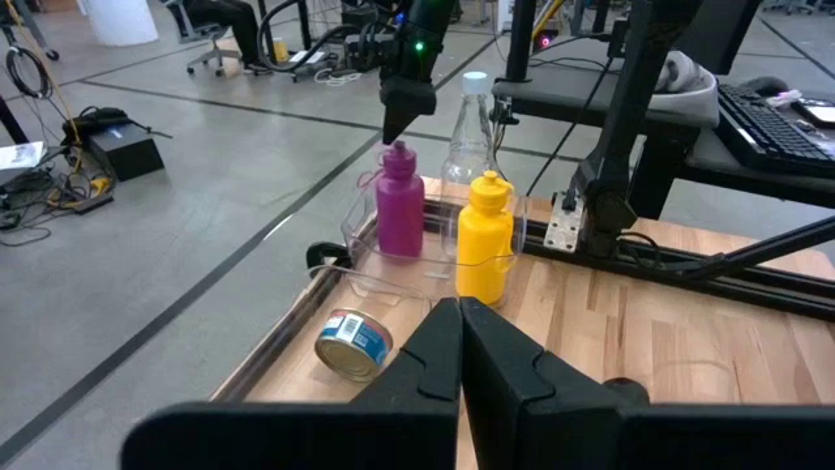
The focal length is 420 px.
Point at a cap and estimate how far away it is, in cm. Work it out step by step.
Position in the image: (491, 189)
Edge pixels: (471, 183), (507, 198)
Span in the image = sqrt((507 - 471)^2 + (198 - 183)^2) = 39 px
Real span: about 4.8 cm
Depth = focal length * real span / span in the image = 420 * 4.8 / 39 = 51.7 cm
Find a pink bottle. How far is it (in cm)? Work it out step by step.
Position in the image: (398, 182)
Edge pixels: (399, 141), (399, 255)
Span in the image = 255 - 141 = 114 px
Real span: about 17.6 cm
Depth = focal length * real span / span in the image = 420 * 17.6 / 114 = 64.8 cm
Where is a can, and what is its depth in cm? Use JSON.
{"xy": [355, 340], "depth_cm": 46.1}
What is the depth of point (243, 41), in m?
4.278
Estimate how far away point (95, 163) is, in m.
2.799
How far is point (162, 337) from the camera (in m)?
1.672
